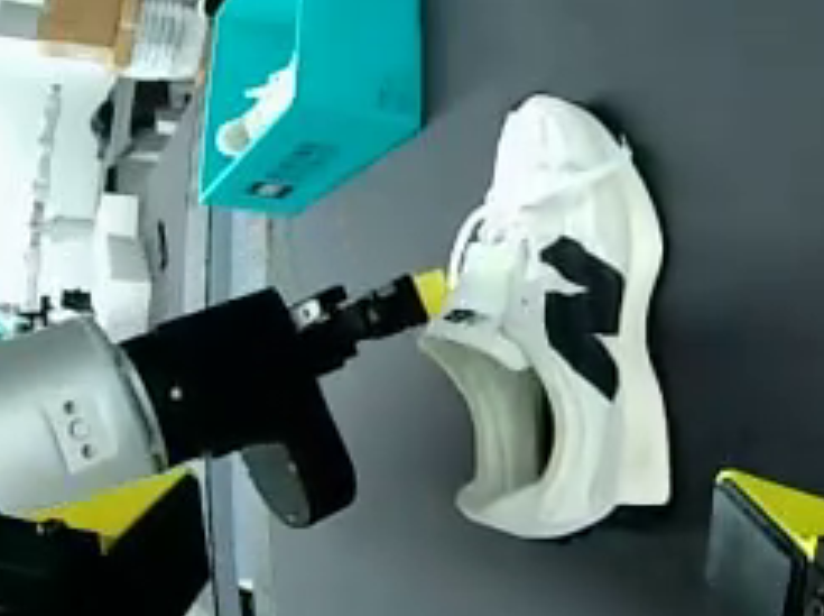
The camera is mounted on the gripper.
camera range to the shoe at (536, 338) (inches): 15.5
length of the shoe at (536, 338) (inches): 11.1
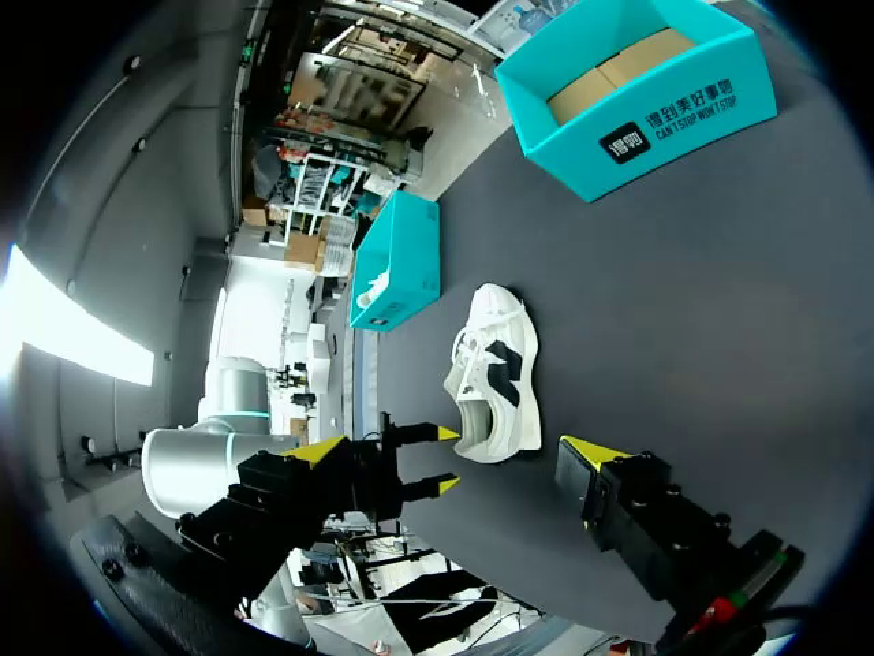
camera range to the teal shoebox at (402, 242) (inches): 26.3
